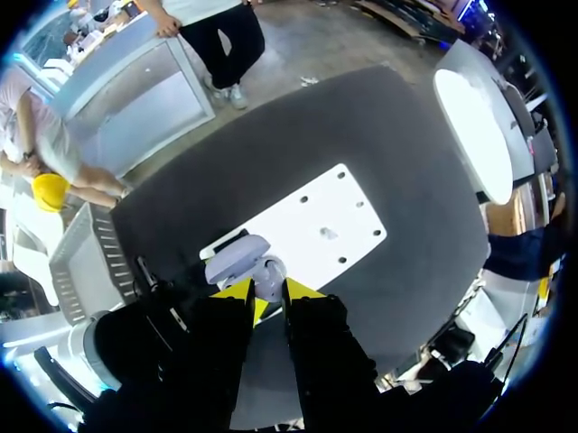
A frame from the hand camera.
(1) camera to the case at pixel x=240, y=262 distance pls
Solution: 4.5in, roughly.
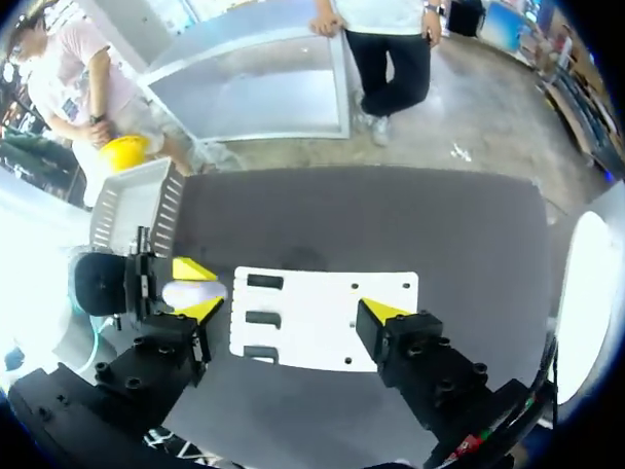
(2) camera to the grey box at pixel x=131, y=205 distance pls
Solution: 17.9in, roughly.
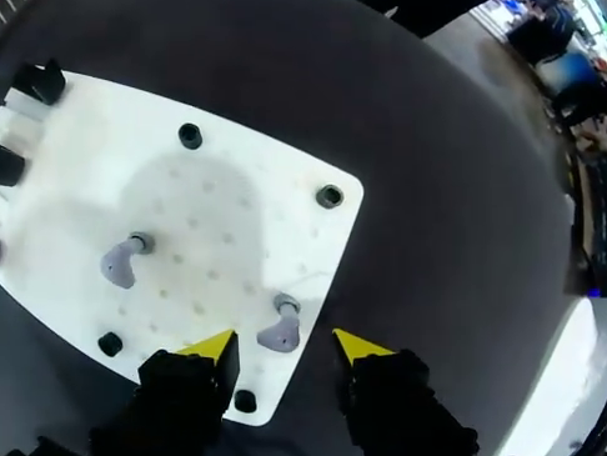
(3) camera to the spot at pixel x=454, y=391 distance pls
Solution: 6.4in, roughly.
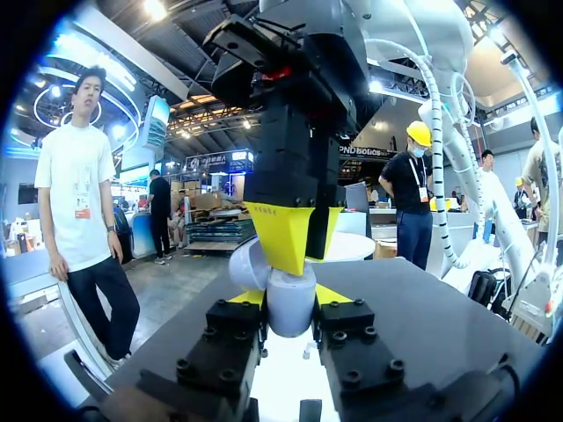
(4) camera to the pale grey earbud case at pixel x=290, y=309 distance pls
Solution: 3.4in, roughly.
